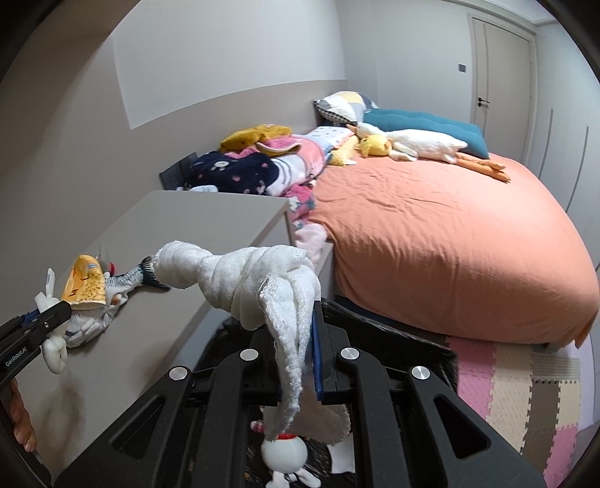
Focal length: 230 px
Need to know how much deeper the spot at pixel (471,298) is than the knotted white cloth at pixel (244,278).

Approximately 54.7 centimeters

Need to know how much deeper the orange sheet at pixel (450,233) is than the bin at pixel (394,334).

Approximately 45.3 centimeters

Need to know how much deeper the spot at pixel (447,163) is than the spot at pixel (407,419).

Approximately 110.0 centimeters

Need to know how much deeper the spot at pixel (288,71) is than the spot at pixel (327,274).

Approximately 29.4 centimeters

Which sits further from the lens, the spot at pixel (318,181) or the spot at pixel (371,149)?

The spot at pixel (371,149)

